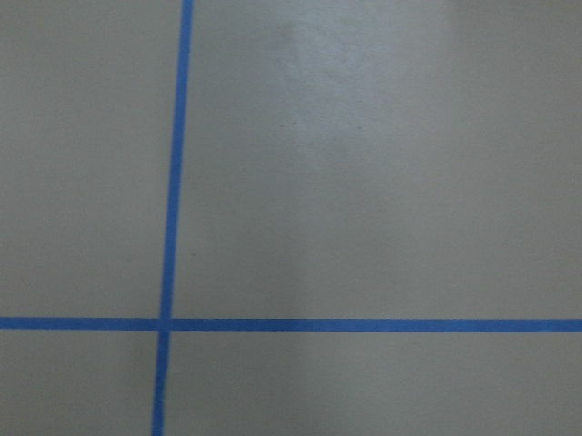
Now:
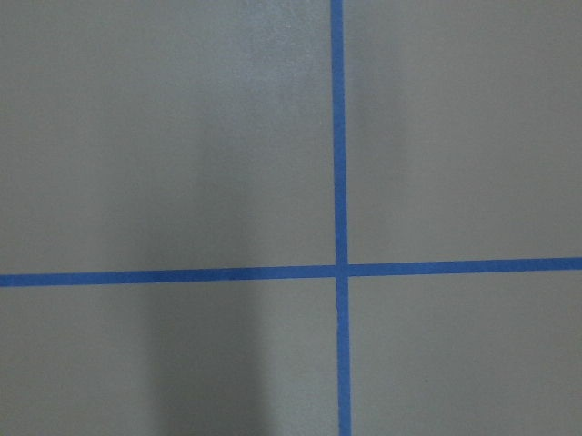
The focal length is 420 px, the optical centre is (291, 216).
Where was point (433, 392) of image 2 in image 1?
out of view
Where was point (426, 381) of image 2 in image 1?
out of view
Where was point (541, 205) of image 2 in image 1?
out of view
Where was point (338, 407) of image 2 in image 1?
out of view
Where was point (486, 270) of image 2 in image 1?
out of view
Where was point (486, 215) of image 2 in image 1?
out of view
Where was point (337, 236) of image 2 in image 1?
out of view
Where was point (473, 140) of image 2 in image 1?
out of view
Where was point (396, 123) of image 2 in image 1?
out of view
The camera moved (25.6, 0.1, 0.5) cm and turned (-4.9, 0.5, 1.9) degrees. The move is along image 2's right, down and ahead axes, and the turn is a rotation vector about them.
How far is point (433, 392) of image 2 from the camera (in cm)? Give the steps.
Match in image 1: out of view, so can't triangulate
Estimated depth ≈ 33.0 cm
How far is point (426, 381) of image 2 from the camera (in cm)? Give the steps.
Match in image 1: out of view, so can't triangulate
Estimated depth ≈ 33.1 cm
